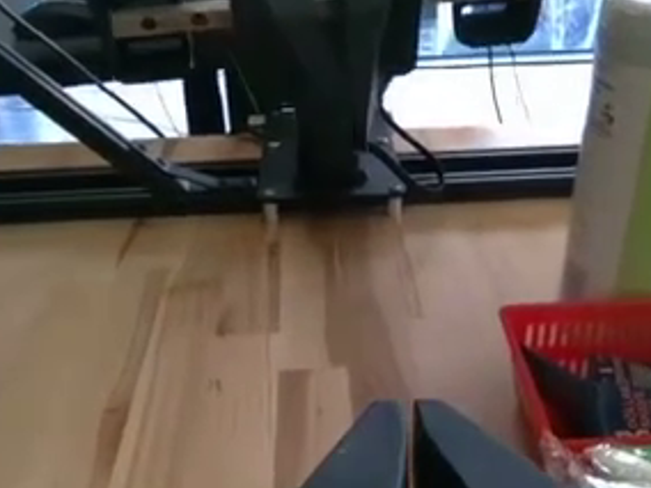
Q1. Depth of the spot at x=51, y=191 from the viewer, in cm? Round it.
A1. Roughly 67 cm

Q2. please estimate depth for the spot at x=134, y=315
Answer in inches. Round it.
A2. Roughly 21 in

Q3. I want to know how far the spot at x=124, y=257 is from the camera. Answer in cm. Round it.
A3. Roughly 59 cm

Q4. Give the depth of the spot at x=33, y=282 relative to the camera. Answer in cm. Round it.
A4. Roughly 56 cm

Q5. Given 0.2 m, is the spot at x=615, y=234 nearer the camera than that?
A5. Nope

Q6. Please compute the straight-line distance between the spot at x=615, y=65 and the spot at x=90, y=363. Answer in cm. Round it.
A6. Roughly 36 cm

